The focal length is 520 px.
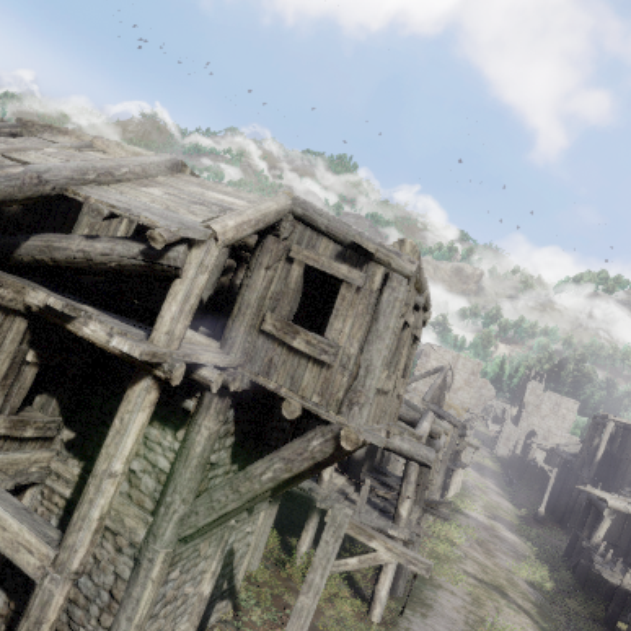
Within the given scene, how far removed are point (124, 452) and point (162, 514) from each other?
2.37 meters

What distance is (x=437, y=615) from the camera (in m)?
17.8

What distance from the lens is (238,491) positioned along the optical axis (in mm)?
8326

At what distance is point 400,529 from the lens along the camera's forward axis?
16073 millimetres

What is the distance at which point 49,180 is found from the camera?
259 inches

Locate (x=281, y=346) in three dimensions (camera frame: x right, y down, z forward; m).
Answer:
(-0.60, 0.48, 8.64)

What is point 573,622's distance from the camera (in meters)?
24.5

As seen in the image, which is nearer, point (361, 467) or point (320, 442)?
point (320, 442)

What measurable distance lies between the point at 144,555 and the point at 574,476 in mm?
53824

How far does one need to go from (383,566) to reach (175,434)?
999cm

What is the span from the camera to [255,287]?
8.65 m

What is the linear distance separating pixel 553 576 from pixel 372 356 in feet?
94.7

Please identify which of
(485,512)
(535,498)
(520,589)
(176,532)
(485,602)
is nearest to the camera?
(176,532)

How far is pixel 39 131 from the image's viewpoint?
1053 cm

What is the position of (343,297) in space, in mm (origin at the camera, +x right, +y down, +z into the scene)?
(397, -313, 8497)

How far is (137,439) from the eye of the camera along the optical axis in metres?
6.58

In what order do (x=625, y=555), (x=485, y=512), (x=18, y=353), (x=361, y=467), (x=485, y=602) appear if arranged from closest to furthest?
(x=18, y=353)
(x=361, y=467)
(x=485, y=602)
(x=625, y=555)
(x=485, y=512)

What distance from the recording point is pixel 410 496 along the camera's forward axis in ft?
54.1

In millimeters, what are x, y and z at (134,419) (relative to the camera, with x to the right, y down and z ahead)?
(-2299, 1306, 6489)

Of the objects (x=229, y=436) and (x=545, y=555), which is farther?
(x=545, y=555)

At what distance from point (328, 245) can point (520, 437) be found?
7857 cm

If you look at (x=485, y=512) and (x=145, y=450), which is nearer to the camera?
(x=145, y=450)

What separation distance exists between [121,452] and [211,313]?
10147mm
